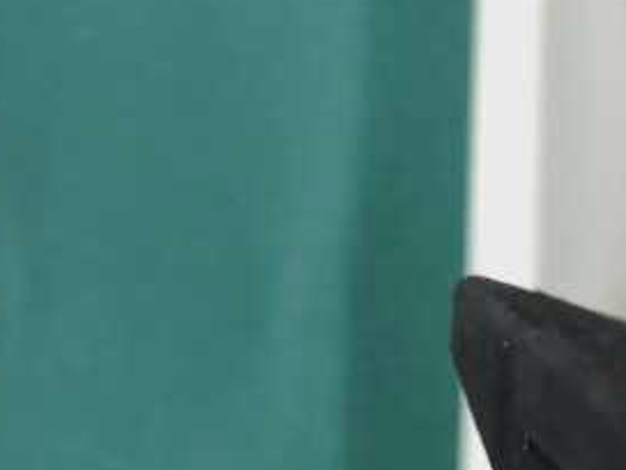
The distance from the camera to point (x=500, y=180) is 22.5 centimeters.
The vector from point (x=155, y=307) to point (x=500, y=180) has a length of 6.5 centimeters.
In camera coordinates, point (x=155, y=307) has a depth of 25.4 centimeters.
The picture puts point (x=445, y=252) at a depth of 26.5 centimeters.
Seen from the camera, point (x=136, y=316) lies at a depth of 25.3 centimeters.
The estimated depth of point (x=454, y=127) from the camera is 27.2 centimeters.
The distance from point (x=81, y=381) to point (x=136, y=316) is 1.5 centimeters.
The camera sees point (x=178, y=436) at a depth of 24.8 centimeters.
